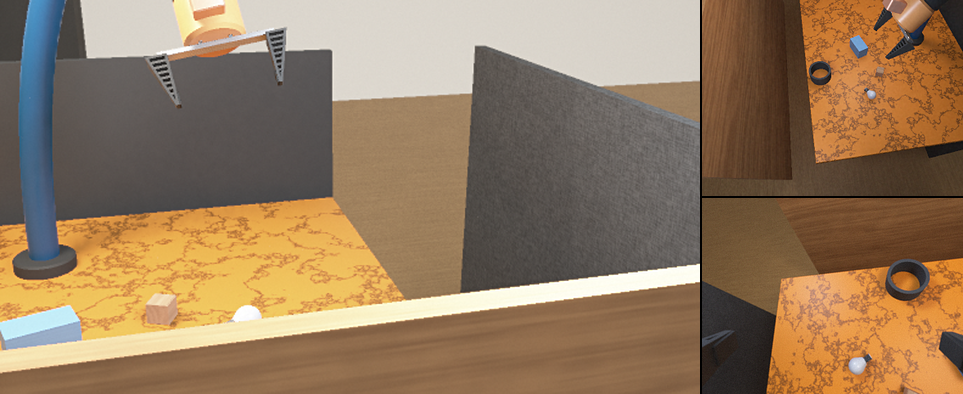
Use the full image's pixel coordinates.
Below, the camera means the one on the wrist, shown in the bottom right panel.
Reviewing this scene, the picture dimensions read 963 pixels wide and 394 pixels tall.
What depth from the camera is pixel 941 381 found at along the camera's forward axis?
1.037 feet

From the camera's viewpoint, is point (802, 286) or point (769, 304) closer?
point (802, 286)

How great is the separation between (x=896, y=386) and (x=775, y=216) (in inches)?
78.37

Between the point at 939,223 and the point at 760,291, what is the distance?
4.538 ft

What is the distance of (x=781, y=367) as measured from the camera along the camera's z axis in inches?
15.49

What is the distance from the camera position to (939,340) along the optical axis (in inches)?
13.50

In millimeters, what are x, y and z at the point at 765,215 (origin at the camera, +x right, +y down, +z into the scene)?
(-779, -947, 1824)

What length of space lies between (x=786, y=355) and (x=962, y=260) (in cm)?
51.0

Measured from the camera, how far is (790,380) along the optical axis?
37.8cm

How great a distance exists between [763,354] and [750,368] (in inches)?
4.07

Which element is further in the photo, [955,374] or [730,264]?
[730,264]

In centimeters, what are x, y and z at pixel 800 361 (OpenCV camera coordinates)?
(-8.0, 16.4, 38.9)

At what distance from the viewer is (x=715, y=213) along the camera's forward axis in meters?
2.05

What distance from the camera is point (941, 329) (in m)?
0.35

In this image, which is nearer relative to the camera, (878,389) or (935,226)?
(878,389)

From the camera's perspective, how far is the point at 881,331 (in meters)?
0.38

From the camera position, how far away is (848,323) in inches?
15.70
